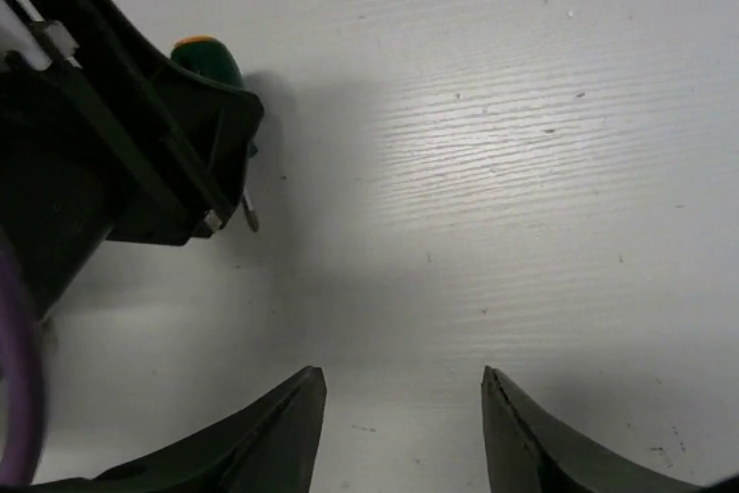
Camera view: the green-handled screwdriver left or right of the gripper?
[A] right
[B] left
B
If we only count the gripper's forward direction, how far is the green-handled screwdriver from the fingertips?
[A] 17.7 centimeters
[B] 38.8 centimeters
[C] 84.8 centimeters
A
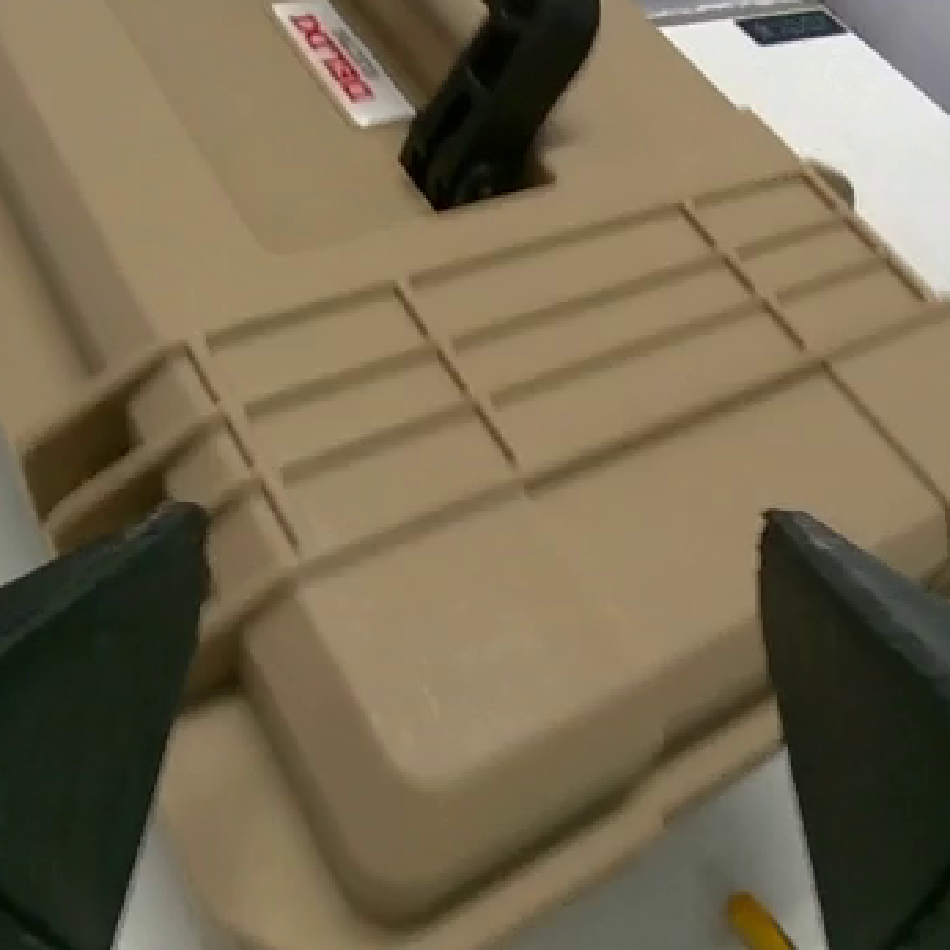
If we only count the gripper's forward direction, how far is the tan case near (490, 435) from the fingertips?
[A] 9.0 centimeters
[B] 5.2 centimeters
B
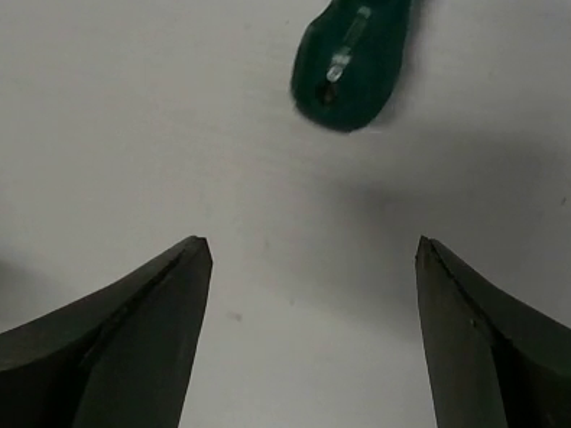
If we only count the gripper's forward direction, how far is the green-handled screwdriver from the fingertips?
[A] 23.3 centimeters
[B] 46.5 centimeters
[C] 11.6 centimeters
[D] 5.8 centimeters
D
